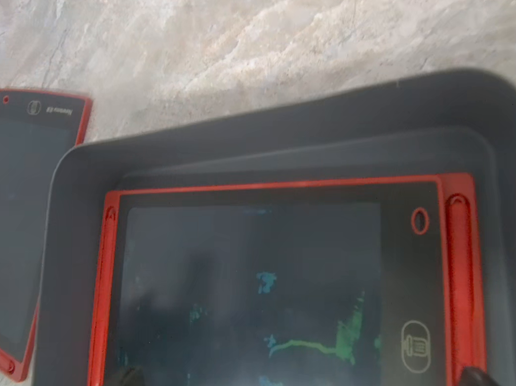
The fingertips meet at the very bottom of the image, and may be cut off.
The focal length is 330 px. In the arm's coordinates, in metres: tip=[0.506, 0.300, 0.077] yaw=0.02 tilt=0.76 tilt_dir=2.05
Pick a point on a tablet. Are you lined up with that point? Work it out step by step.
Tablet: pixel (290, 303)
Going straight down, the gripper lands at: (366, 336)
Offset right in the picture ≈ -0.041 m
Offset up in the picture ≈ 0.013 m
Picture right, in the arm's axes = (cos(yaw), sin(yaw)) = (cos(0.02), sin(0.02)) = (1.000, 0.020)
Picture up, in the arm's axes = (-sin(yaw), cos(yaw)) = (-0.020, 1.000)
Move = offset right * picture right + offset up * picture up = -0.041 * (1.000, 0.020) + 0.013 * (-0.020, 1.000) = (-0.041, 0.012) m
Goal = tip + move = (0.506, 0.300) + (-0.041, 0.012) = (0.465, 0.312) m
Length of the move = sqrt((-0.041)^2 + 0.012^2) = 0.043 m
Lined up (within 0.02 m)? 0.043 >= 0.02, so no
